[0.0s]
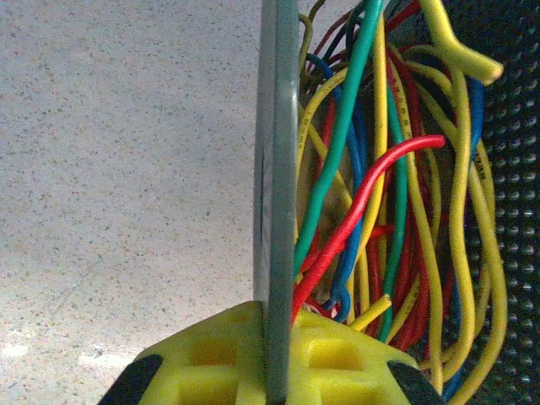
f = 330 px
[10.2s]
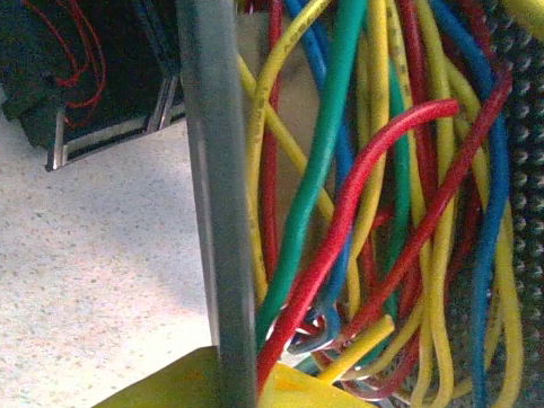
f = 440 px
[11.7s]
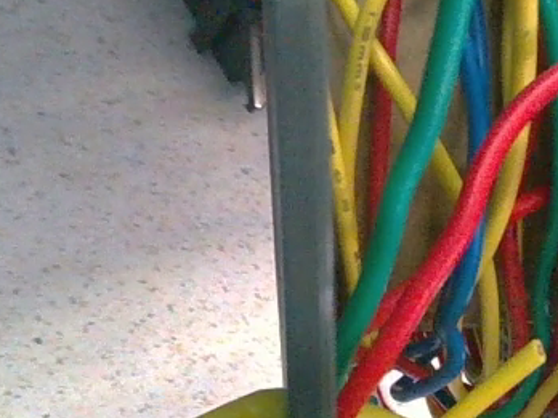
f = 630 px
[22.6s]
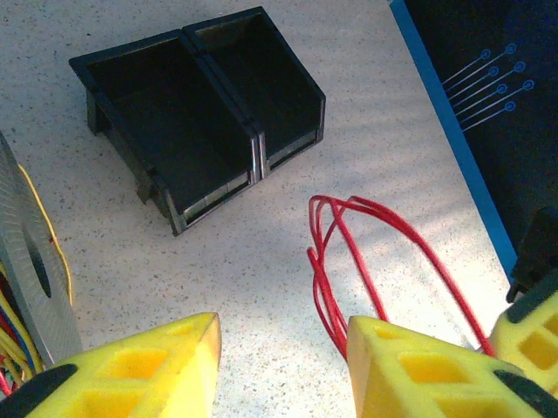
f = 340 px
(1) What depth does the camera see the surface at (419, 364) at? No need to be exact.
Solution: About 7 centimeters.
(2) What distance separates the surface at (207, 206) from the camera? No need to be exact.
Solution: About 37 centimeters.
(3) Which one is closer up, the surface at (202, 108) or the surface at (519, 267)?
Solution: The surface at (519, 267).
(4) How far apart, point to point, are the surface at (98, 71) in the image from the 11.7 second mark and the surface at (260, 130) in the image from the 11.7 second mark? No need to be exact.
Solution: About 11 centimeters.
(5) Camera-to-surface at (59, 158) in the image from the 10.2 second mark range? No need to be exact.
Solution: About 34 centimeters.
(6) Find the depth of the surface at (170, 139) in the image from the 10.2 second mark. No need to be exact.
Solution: About 48 centimeters.
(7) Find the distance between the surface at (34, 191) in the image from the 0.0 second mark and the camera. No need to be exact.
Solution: About 29 centimeters.
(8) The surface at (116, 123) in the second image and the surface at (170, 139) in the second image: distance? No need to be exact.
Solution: About 11 centimeters.
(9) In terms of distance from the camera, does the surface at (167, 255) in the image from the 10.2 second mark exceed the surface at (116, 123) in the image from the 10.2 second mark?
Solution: Yes.
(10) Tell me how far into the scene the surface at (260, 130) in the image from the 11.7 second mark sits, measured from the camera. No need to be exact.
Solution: About 41 centimeters.
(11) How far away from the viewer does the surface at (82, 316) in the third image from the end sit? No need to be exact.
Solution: About 37 centimeters.
